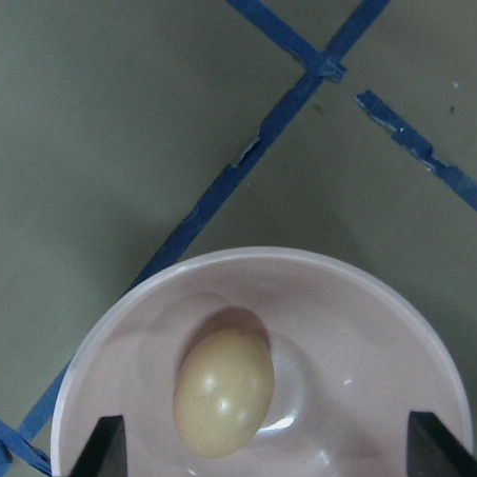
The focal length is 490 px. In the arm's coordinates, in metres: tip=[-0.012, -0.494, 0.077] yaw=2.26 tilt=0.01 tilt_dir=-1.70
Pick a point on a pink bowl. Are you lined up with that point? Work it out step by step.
Pink bowl: at (359, 358)
Spot straight below the gripper: (255, 381)
Gap right in the image ≈ 0.047 m
Gap up in the image ≈ 0.004 m
Image right, in the arm's axes = (cos(yaw), sin(yaw)) = (cos(2.26), sin(2.26)) = (-0.636, 0.772)
Image up, in the arm's axes = (-sin(yaw), cos(yaw)) = (-0.772, -0.636)
Move = gap right * image right + gap up * image up = 0.047 * (-0.636, 0.772) + 0.004 * (-0.772, -0.636) = (-0.033, 0.034) m
New position = tip + move = (-0.012, -0.494) + (-0.033, 0.034) = (-0.045, -0.460) m
Distance to move = sqrt((-0.033)^2 + 0.034^2) = 0.047 m
Lined up (within 0.02 m)? 0.047 >= 0.02, so no
